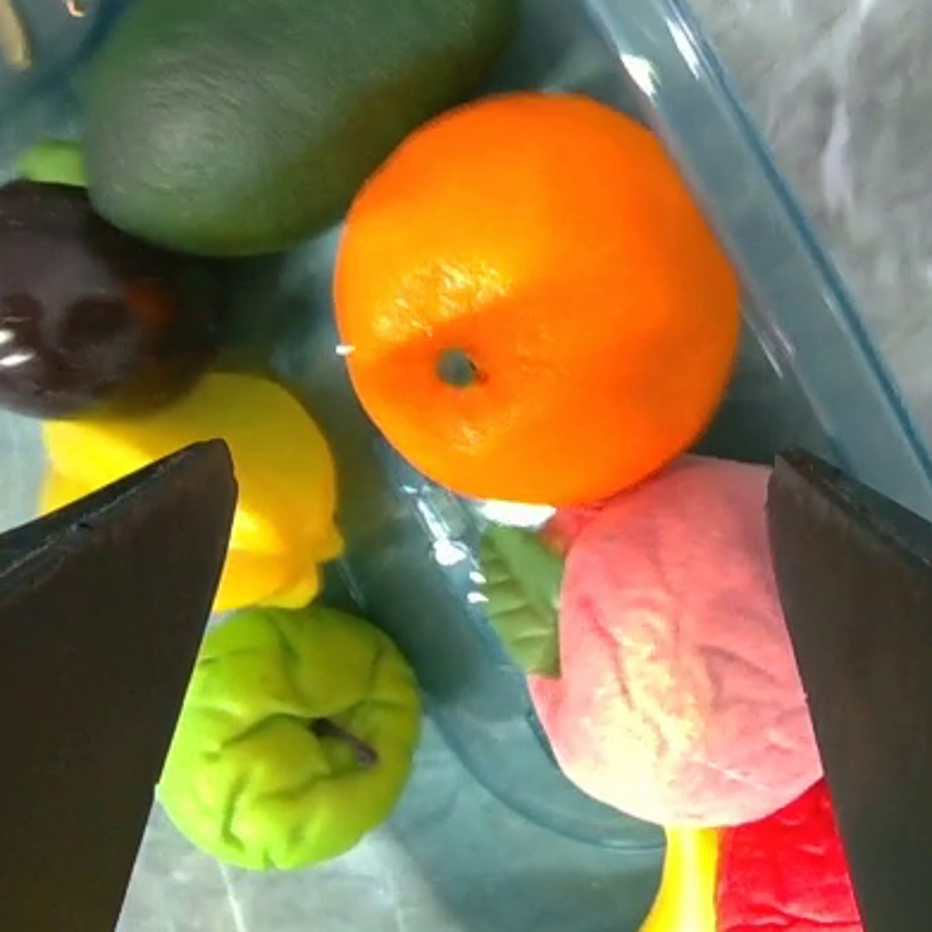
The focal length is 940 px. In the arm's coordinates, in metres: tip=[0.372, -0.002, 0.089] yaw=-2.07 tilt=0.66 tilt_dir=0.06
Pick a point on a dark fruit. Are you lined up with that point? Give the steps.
Dark fruit: pixel (65, 318)
Going straight down, the gripper lands at: (512, 452)
Gap right in the image ≈ -0.111 m
Gap up in the image ≈ 0.007 m
Image right, in the arm's axes = (cos(yaw), sin(yaw)) = (cos(-2.07), sin(-2.07)) = (-0.479, -0.878)
Image up, in the arm's axes = (-sin(yaw), cos(yaw)) = (0.878, -0.479)
Move = gap right * image right + gap up * image up = -0.111 * (-0.479, -0.878) + 0.007 * (0.878, -0.479) = (0.059, 0.094) m
New position = tip + move = (0.372, -0.002) + (0.059, 0.094) = (0.431, 0.092) m
Distance to move = sqrt(0.059^2 + 0.094^2) = 0.111 m
Lined up (within 0.02 m)? 0.111 >= 0.02, so no
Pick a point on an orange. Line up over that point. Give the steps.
Orange: pixel (537, 301)
Going straight down, the gripper lands at: (512, 452)
Gap right in the image ≈ 0.004 m
Gap up in the image ≈ 0.026 m
Image right, in the arm's axes = (cos(yaw), sin(yaw)) = (cos(-2.07), sin(-2.07)) = (-0.479, -0.878)
Image up, in the arm's axes = (-sin(yaw), cos(yaw)) = (0.878, -0.479)
Move = gap right * image right + gap up * image up = 0.004 * (-0.479, -0.878) + 0.026 * (0.878, -0.479) = (0.021, -0.016) m
New position = tip + move = (0.372, -0.002) + (0.021, -0.016) = (0.393, -0.018) m
Distance to move = sqrt(0.021^2 + (-0.016)^2) = 0.026 m
Lined up before the move (within 0.02 m)? 0.026 >= 0.02, so no
